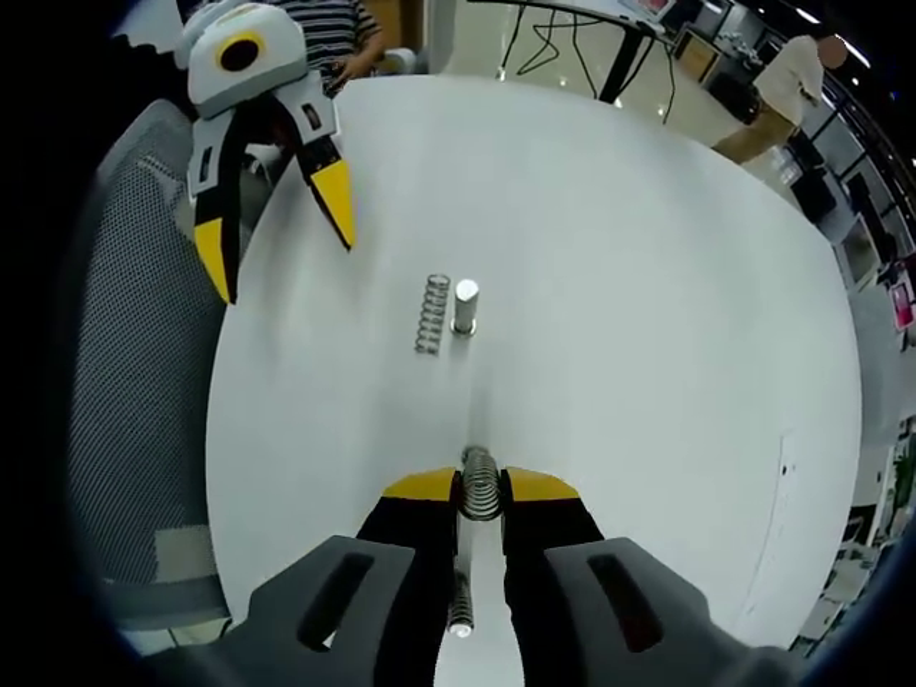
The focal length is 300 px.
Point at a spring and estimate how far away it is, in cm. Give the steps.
Position in the image: (434, 307)
Edges: (426, 354), (440, 275)
Apparent span = sqrt((440 - 426)^2 + (354 - 275)^2) = 80 px
Real span ≈ 5.7 cm
Distance from the camera = focal length * real span / apparent span = 300 * 5.7 / 80 = 21.4 cm
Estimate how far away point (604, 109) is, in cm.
30.0
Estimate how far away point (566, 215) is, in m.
0.235
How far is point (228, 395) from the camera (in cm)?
17.7
